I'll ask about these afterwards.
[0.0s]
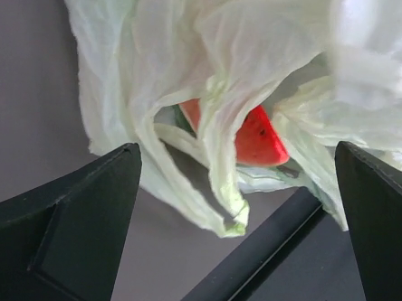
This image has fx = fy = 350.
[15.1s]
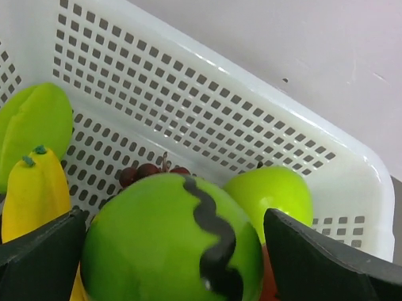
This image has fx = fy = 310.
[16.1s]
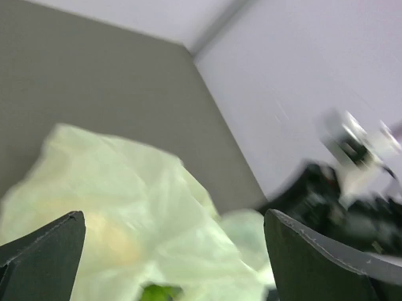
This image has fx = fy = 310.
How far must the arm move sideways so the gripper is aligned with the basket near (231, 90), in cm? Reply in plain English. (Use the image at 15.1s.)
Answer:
Close to 4.4 cm to the right.
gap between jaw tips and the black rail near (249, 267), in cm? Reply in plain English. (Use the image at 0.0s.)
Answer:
I'd put it at 21.8 cm.
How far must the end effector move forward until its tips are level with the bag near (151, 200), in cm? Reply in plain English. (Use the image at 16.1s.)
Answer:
About 12.4 cm.
